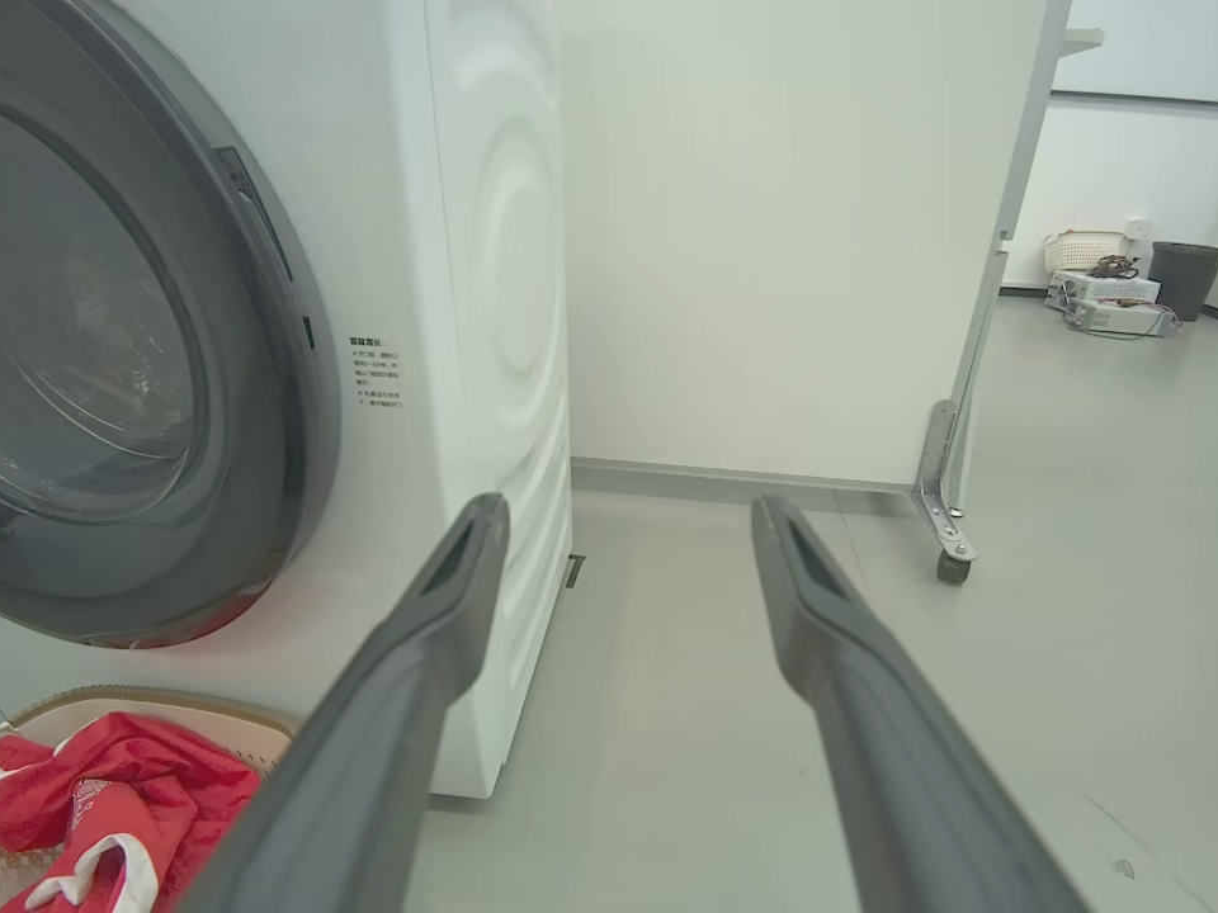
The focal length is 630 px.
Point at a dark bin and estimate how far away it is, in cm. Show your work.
Location: (1189, 271)
Opposite edges: (1148, 275), (1212, 286)
Apparent size = √((1212 − 1148)² + (286 − 275)²) = 65 px
Actual size ≈ 21.4 cm
Distance from the camera = focal length × actual size ÷ apparent size = 630 × 21.4 ÷ 65 = 207.4 cm
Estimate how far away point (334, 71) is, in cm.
29.9
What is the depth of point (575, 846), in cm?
52.8
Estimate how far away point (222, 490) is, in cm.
38.4
